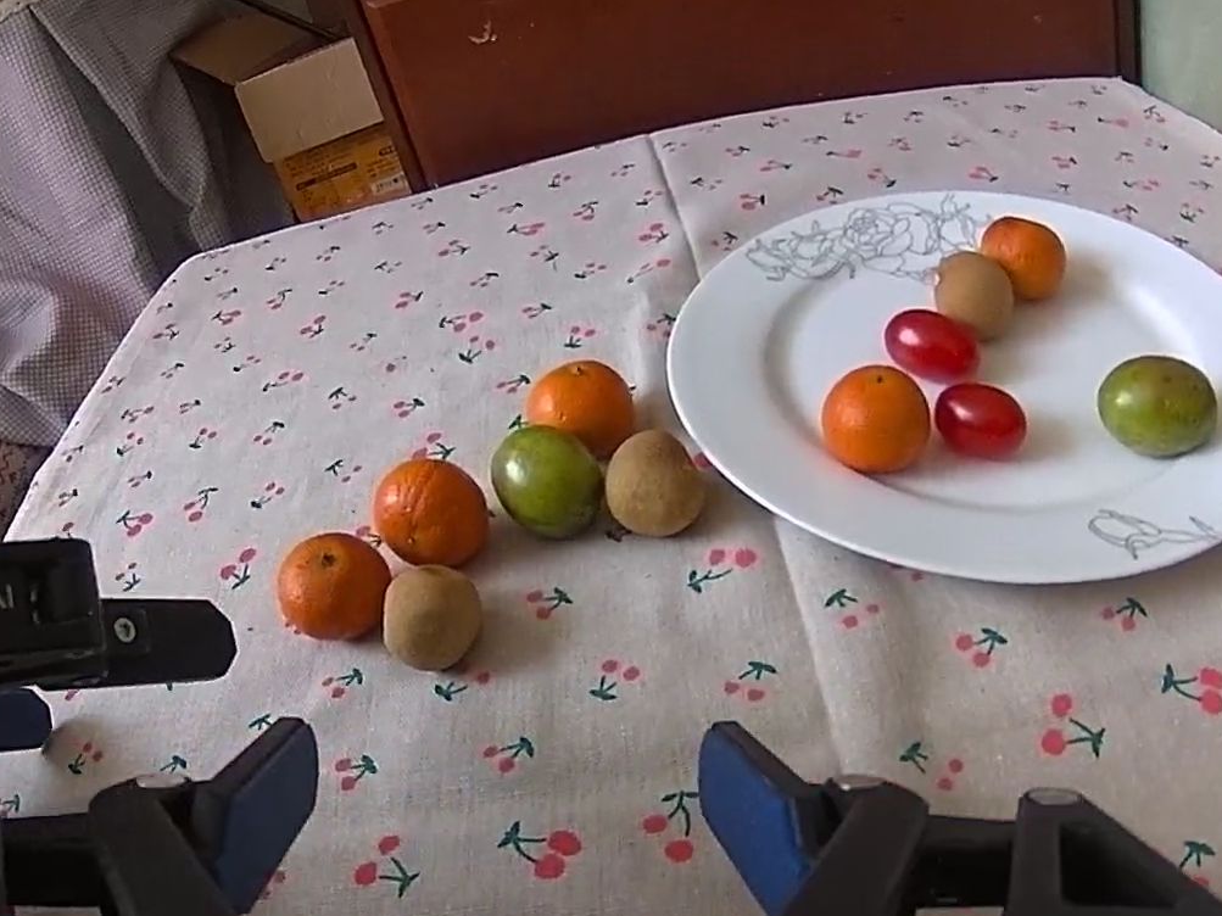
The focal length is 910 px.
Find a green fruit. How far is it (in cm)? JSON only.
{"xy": [1156, 401], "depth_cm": 19.1}
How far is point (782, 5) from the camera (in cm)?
40.9
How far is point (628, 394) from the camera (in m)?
0.270
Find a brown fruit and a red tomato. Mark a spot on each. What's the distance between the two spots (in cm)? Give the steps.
Brown fruit: at (654, 493), depth ≈ 23.4 cm
Red tomato: at (980, 417), depth ≈ 21.6 cm
Gap in the image plane ≈ 8.9 cm
Depth gap = 23.4 - 21.6 = 1.8 cm
Straight-line distance = sqrt(gap in the image plane^2 + depth gap^2) = sqrt(8.9^2 + 1.8^2) = 9.1 cm
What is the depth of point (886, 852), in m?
0.077
